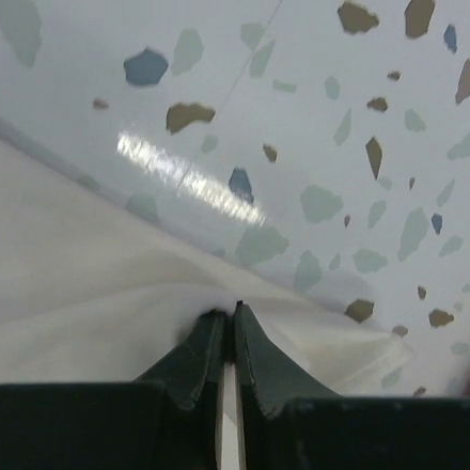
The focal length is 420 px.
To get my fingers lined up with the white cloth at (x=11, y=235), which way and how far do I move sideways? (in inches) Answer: Should be 3.0 inches left.
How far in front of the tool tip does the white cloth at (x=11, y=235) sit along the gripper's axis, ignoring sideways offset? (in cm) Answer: Around 1.9 centimetres to go.
